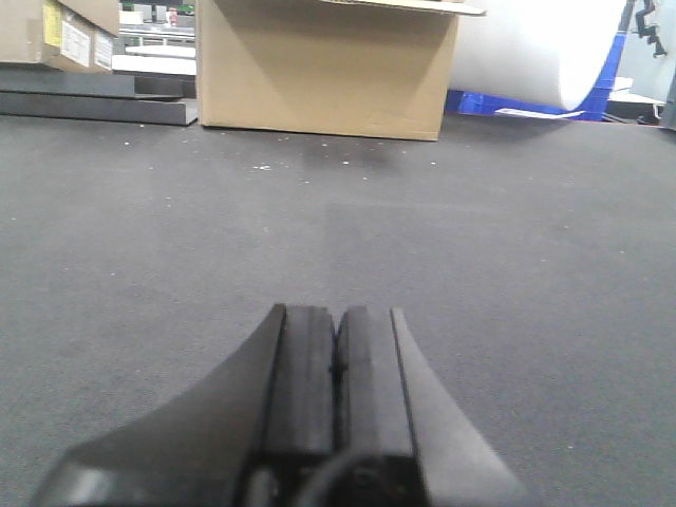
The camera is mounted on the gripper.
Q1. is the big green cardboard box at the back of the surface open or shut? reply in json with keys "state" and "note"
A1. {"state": "unclear, its top is mostly cut off by the frame", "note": "the big cardboard box is brown, not green"}

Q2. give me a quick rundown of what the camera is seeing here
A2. a wide, mostly bare dark grey surface fills most of the view, with the gripper's two grey fingers close together at the bottom. along the far edge there's a big brown cardboard box, with more cardboard at the left and a large white rounded thing at the right. there's also something blue behind the white thing.

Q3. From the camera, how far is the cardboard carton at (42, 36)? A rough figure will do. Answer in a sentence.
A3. The depth at the cardboard carton at (42, 36) is 86 centimeters.

